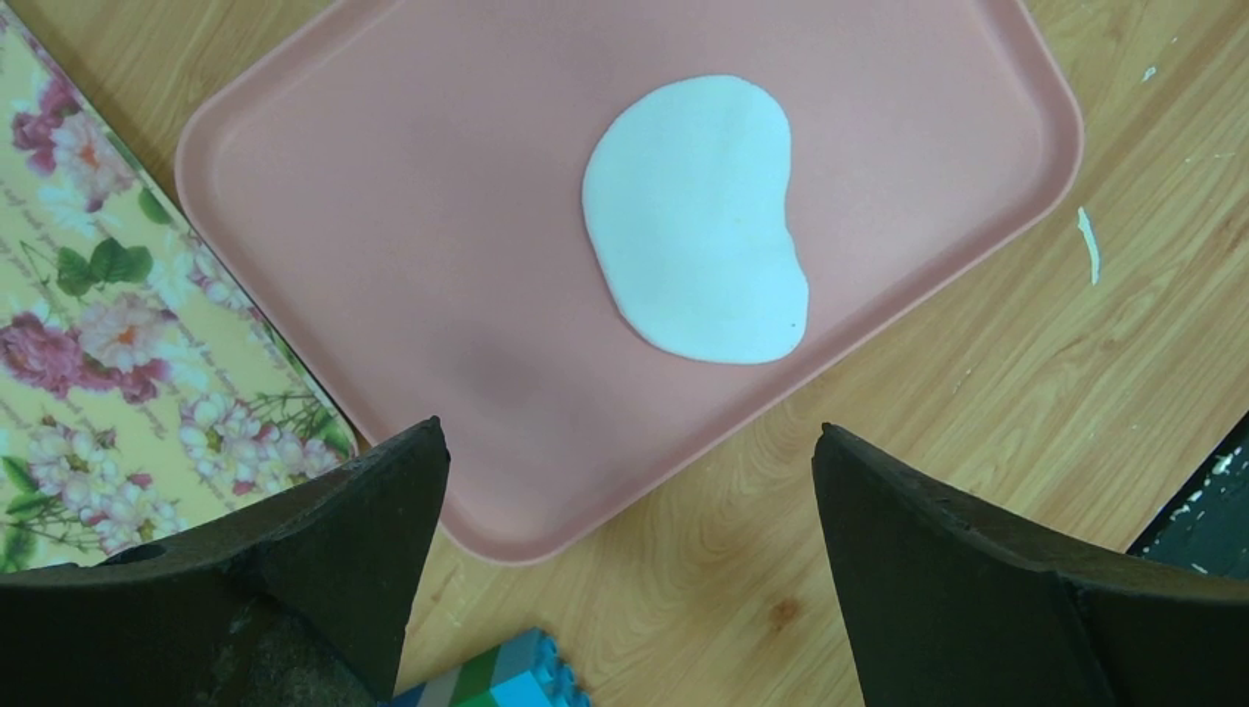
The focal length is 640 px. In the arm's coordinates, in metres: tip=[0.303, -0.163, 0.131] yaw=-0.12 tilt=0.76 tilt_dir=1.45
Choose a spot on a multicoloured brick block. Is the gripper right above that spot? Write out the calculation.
Multicoloured brick block: pixel (517, 676)
Spot straight below the gripper: (630, 363)
Offset right in the image ≈ -0.045 m
Offset up in the image ≈ -0.125 m
Image right, in the arm's axes = (cos(yaw), sin(yaw)) = (cos(-0.12), sin(-0.12)) = (0.993, -0.120)
Image up, in the arm's axes = (-sin(yaw), cos(yaw)) = (0.120, 0.993)
Move = offset right × image right + offset up × image up = -0.045 × (0.993, -0.120) + (-0.125) × (0.120, 0.993) = (-0.060, -0.119) m
Goal = tip + move = (0.303, -0.163) + (-0.060, -0.119) = (0.243, -0.282) m
Length of the move = √((-0.060)² + (-0.119)²) = 0.133 m
Lined up (within 0.02 m)? 0.133 ≥ 0.02, so no
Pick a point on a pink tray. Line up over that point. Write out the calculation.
Pink tray: pixel (383, 158)
Spot straight below the gripper: (630, 363)
Offset right in the image ≈ -0.099 m
Offset up in the image ≈ 0.082 m
Image right, in the arm's axes = (cos(yaw), sin(yaw)) = (cos(-0.12), sin(-0.12)) = (0.993, -0.120)
Image up, in the arm's axes = (-sin(yaw), cos(yaw)) = (0.120, 0.993)
Move = offset right × image right + offset up × image up = -0.099 × (0.993, -0.120) + 0.082 × (0.120, 0.993) = (-0.088, 0.093) m
Goal = tip + move = (0.303, -0.163) + (-0.088, 0.093) = (0.215, -0.070) m
Length of the move = √((-0.088)² + 0.093²) = 0.128 m
Lined up before the move (within 0.02 m)? 0.128 ≥ 0.02, so no
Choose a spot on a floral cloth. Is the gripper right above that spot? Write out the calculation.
Floral cloth: pixel (171, 419)
Spot straight below the gripper: (630, 363)
Offset right in the image ≈ -0.191 m
Offset up in the image ≈ -0.024 m
Image right, in the arm's axes = (cos(yaw), sin(yaw)) = (cos(-0.12), sin(-0.12)) = (0.993, -0.120)
Image up, in the arm's axes = (-sin(yaw), cos(yaw)) = (0.120, 0.993)
Move = offset right × image right + offset up × image up = -0.191 × (0.993, -0.120) + (-0.024) × (0.120, 0.993) = (-0.193, -0.001) m
Goal = tip + move = (0.303, -0.163) + (-0.193, -0.001) = (0.110, -0.164) m
Length of the move = √((-0.193)² + (-0.001)²) = 0.193 m
Lined up (within 0.02 m)? 0.193 ≥ 0.02, so no
